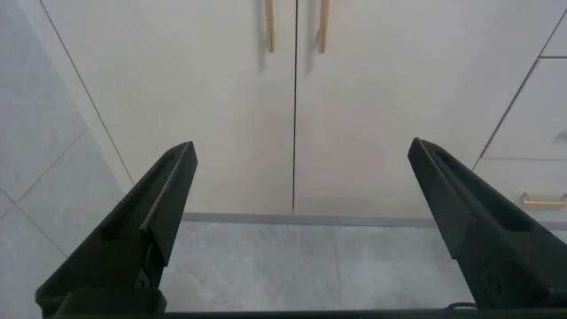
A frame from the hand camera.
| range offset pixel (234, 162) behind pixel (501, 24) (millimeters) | 188 |
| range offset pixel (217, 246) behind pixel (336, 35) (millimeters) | 327 |
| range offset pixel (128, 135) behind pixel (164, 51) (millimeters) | 109 |
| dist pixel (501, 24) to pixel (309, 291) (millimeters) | 593 |
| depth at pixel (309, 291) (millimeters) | 647 |
